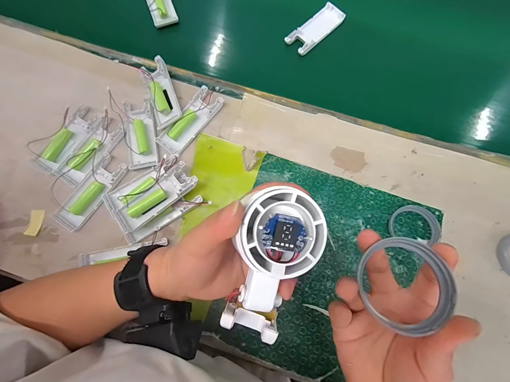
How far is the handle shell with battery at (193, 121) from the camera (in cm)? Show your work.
Endpoints: (218, 96), (169, 152)
Physical span ≈ 10.4 cm
Span in pixels = sqrt((218 - 169)^2 + (152 - 96)^2) = 74 px
Focal length ≈ 250 px
Depth = focal length * physical span / span in pixels = 250 * 10.4 / 74 = 35.1 cm
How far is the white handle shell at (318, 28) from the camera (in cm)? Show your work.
Endpoints: (287, 44), (334, 5)
Physical span ≈ 9.8 cm
Span in pixels = sqrt((334 - 287)^2 + (44 - 5)^2) = 61 px
Depth = focal length * physical span / span in pixels = 250 * 9.8 / 61 = 40.2 cm
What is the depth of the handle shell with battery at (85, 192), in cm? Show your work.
Endpoints: (122, 163), (66, 228)
Physical span ≈ 11.3 cm
Span in pixels = sqrt((122 - 66)^2 + (228 - 163)^2) = 86 px
Depth = focal length * physical span / span in pixels = 250 * 11.3 / 86 = 32.8 cm
